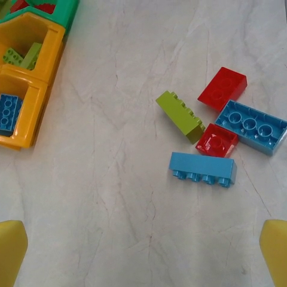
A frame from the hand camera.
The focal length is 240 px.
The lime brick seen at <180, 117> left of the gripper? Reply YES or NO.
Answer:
NO
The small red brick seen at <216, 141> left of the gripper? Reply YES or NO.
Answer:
NO
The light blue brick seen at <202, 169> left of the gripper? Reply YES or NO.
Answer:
NO
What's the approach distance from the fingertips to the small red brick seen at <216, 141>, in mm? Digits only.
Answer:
154
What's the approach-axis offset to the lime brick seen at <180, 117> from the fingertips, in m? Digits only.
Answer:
0.182
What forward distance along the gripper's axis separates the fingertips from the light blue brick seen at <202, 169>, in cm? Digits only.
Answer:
13.0
